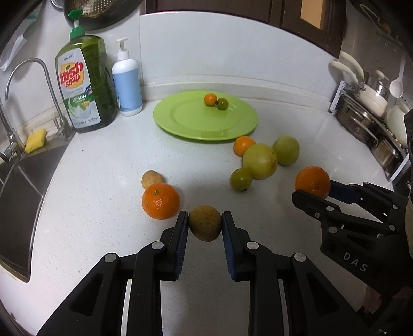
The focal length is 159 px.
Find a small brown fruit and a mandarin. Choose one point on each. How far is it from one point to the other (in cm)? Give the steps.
Small brown fruit: at (204, 223), depth ≈ 10.8 cm
Mandarin: at (161, 201), depth ≈ 15.6 cm
Difference in the image plane ≈ 4.5 cm
Depth difference = 15.6 - 10.8 = 4.8 cm
Total distance = √(difference in the image plane² + depth difference²) = √(4.5² + 4.8²) = 6.6 cm
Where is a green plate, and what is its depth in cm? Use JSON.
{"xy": [180, 121], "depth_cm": 30.0}
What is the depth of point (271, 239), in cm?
16.6
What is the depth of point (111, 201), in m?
0.185
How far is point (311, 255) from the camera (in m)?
0.149
